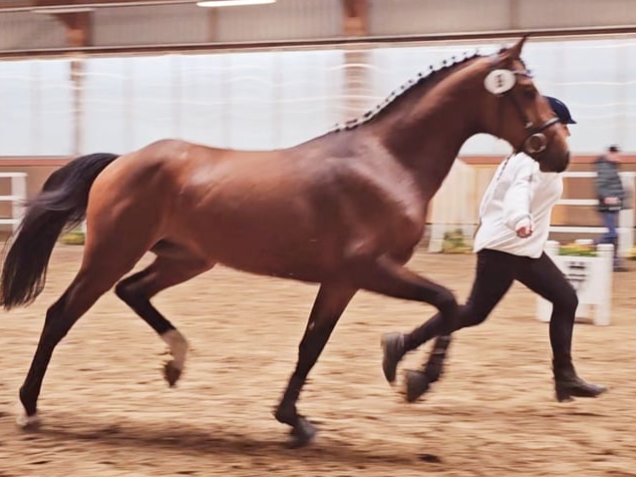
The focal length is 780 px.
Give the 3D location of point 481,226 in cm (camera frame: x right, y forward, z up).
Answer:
(79, 376, 6)

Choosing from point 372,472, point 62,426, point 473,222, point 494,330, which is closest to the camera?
point 372,472

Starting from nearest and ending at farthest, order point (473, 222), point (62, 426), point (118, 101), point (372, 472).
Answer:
1. point (372, 472)
2. point (62, 426)
3. point (118, 101)
4. point (473, 222)

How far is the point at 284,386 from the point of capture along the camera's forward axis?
13.6 ft

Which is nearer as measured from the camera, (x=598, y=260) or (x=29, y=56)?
(x=598, y=260)

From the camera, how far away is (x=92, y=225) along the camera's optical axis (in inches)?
129

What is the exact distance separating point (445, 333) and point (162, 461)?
120 centimetres

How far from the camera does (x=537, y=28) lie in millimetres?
10225

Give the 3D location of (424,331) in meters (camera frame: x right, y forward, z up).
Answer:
(0.46, 3.39, -0.41)

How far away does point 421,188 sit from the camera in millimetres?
3101

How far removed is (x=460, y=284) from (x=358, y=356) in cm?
310

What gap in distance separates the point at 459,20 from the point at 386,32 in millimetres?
968

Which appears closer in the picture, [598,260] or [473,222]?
[598,260]

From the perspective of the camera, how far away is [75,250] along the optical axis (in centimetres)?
1001

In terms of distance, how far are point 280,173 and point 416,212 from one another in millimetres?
566

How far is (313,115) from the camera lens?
414 inches

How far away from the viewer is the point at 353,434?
3351mm

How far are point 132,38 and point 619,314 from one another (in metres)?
6.10

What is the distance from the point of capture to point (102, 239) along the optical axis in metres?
3.24

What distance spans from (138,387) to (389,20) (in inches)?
289

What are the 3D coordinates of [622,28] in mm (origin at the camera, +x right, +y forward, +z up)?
(3827, 9850, 2638)

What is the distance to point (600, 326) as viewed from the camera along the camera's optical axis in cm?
604

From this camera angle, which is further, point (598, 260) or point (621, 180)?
point (621, 180)
